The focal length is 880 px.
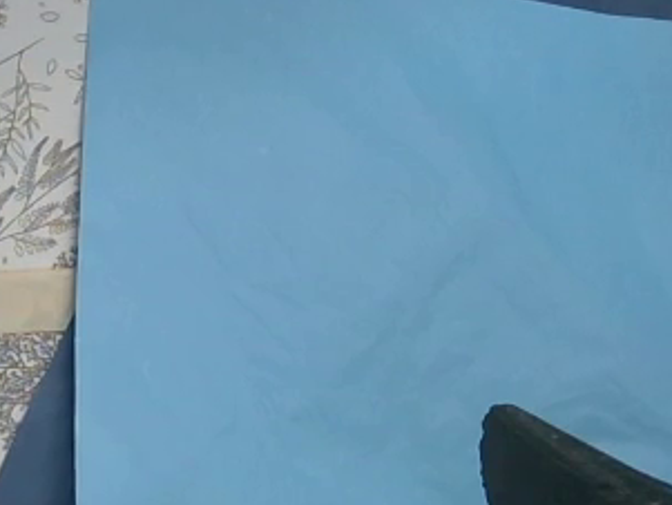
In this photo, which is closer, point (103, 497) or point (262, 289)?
point (103, 497)

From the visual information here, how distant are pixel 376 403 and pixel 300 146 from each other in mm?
117

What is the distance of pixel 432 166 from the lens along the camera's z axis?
41.0 centimetres

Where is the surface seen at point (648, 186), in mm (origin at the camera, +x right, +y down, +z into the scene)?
(151, -31, 452)

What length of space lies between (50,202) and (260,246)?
90 mm

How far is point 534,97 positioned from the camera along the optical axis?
1.424ft

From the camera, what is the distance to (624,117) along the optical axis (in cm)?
45.1

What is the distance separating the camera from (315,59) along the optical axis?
39.6 cm

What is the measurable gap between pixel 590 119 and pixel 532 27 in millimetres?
52

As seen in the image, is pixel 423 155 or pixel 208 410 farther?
pixel 423 155

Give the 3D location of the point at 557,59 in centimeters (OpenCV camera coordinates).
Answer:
(10.4, -9.1, 44.1)

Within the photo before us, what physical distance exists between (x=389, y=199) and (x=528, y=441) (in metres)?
0.28

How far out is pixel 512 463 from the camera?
13.7cm

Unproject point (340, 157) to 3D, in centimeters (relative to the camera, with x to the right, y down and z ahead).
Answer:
(0.1, -4.1, 39.4)

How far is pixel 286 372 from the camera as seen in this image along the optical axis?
37.2 cm

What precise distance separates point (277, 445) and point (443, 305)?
0.329 feet

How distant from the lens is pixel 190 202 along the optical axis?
14.46 inches

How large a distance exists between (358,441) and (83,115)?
18.1 cm

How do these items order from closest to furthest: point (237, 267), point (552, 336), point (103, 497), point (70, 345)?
point (103, 497) < point (70, 345) < point (237, 267) < point (552, 336)

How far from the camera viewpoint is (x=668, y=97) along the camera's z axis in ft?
1.51

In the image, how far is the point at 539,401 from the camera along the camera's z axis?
1.363 ft

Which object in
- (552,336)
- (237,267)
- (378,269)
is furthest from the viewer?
(552,336)
